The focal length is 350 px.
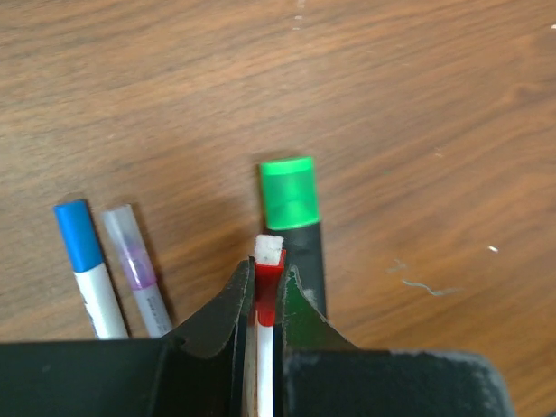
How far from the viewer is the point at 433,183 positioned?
0.671ft

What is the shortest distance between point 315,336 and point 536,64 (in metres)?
0.229

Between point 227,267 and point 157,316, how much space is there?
0.131 feet

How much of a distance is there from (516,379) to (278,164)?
0.810ft

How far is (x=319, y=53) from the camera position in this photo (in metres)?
0.175

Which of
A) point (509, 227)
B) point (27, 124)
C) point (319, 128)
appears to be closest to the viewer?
point (27, 124)

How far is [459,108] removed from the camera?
20.0cm

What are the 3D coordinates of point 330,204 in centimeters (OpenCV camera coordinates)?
(2.9, -0.2, 19.0)

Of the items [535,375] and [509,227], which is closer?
[509,227]

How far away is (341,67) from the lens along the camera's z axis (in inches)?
7.03

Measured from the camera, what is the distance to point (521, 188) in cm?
22.2

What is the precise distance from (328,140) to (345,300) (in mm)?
92

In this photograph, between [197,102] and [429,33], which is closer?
[197,102]

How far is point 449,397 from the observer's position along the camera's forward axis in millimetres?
31

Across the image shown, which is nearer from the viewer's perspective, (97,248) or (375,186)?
(97,248)

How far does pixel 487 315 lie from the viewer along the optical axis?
0.234m

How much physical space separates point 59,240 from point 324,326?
134 millimetres

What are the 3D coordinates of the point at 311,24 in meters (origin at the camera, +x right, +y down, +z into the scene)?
(0.017, -0.090, 0.171)

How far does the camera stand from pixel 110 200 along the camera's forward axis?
0.534ft

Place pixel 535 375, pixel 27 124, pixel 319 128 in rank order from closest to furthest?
pixel 27 124
pixel 319 128
pixel 535 375

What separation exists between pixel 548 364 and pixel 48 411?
33.8 centimetres

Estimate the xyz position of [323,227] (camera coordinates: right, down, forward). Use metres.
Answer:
(0.025, 0.011, 0.192)

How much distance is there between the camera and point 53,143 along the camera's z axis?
6.04 inches
